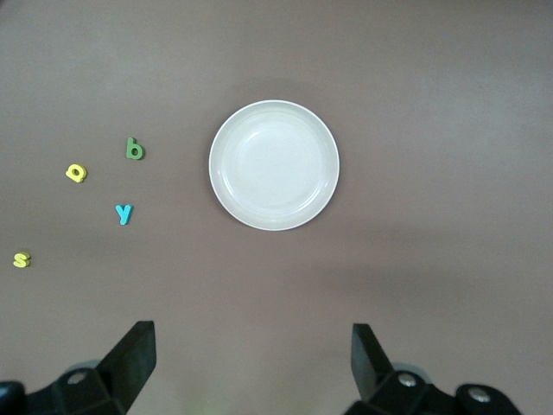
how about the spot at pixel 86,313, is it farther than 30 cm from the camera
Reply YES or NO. YES.
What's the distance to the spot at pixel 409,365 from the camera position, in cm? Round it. 61 cm.
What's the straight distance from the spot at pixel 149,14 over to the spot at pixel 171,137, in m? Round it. 0.18 m.
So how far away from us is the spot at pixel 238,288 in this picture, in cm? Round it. 57 cm.
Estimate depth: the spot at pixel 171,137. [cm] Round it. 52 cm.
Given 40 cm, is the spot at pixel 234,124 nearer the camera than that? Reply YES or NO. NO.
